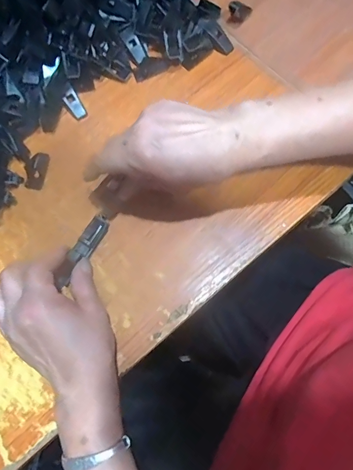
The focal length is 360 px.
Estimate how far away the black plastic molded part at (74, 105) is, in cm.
40.7
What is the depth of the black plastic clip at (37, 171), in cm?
38.9
